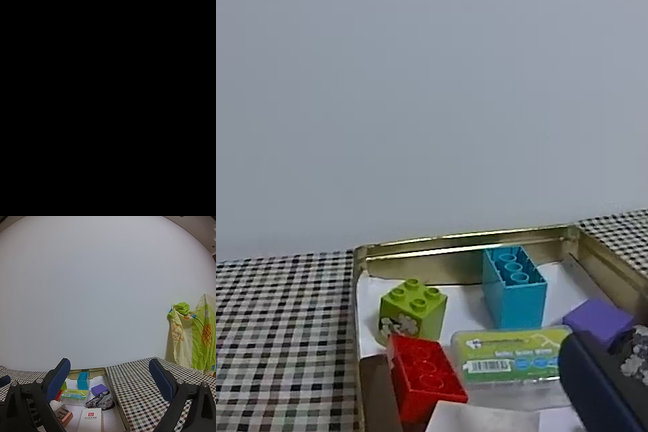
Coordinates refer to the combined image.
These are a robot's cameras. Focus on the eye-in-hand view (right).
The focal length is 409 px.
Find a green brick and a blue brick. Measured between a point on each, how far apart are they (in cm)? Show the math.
Green brick: pixel (411, 309), depth ~ 27.8 cm
Blue brick: pixel (516, 296), depth ~ 28.2 cm
Difference across the image ~ 7.7 cm
Depth difference = 28.2 - 27.8 = 0.4 cm
Straight-line distance = sqrt(difference across the image**2 + depth difference**2) = sqrt(7.7**2 + 0.4**2) = 7.7 cm
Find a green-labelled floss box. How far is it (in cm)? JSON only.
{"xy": [509, 357], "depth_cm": 24.5}
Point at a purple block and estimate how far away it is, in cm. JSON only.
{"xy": [597, 319], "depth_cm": 27.0}
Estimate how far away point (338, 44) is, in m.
0.354
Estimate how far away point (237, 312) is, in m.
0.324
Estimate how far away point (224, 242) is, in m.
0.407
